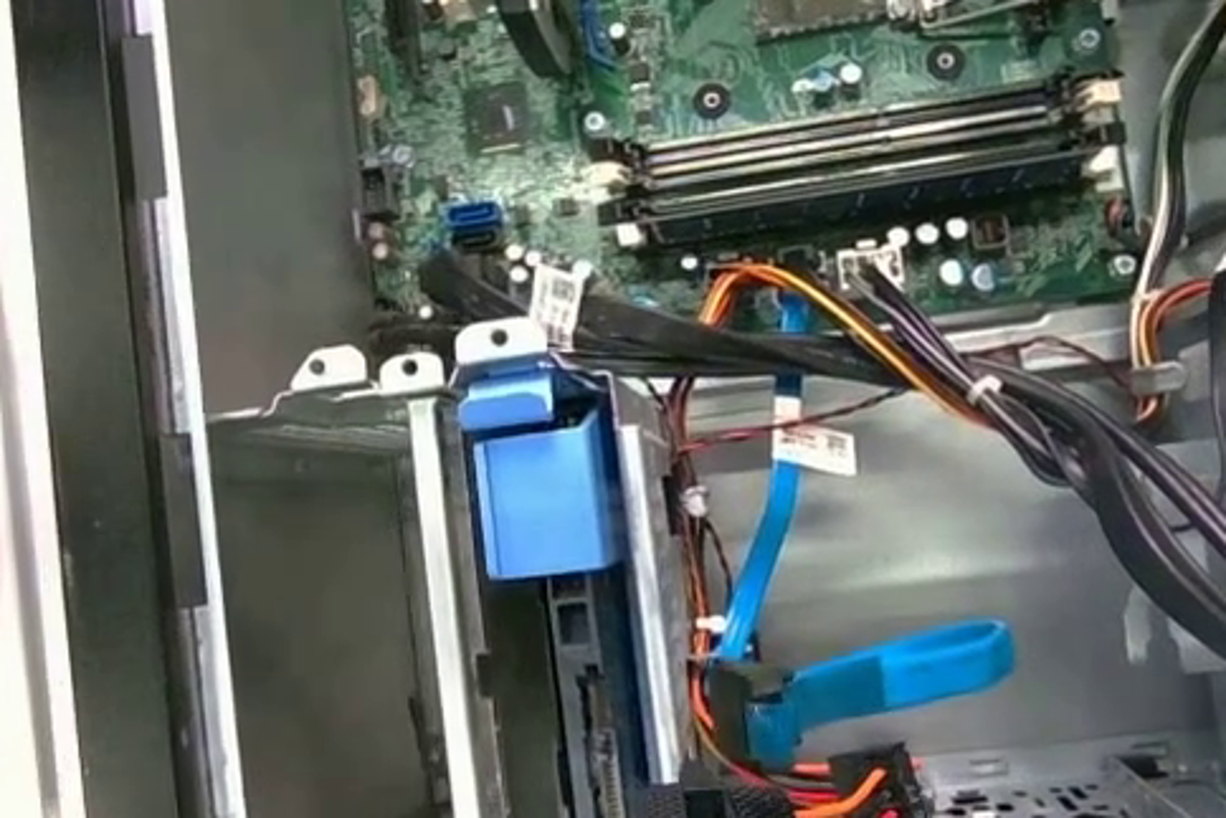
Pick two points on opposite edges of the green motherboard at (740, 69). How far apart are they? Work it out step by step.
Physical span ≈ 24.8 cm
Edges: (355, 69), (1113, 69)
Apparent span = 1113 - 355 = 758 px
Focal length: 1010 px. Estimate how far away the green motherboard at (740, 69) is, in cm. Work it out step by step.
Depth = focal length * physical span / apparent span = 1010 * 24.8 / 758 = 33.0 cm
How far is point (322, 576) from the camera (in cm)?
27.7
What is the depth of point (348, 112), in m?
0.338
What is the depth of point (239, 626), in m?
0.229
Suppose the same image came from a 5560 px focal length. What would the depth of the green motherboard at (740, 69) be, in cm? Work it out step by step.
Depth = focal length * physical span / apparent span = 5560 * 24.8 / 758 = 181.9 cm
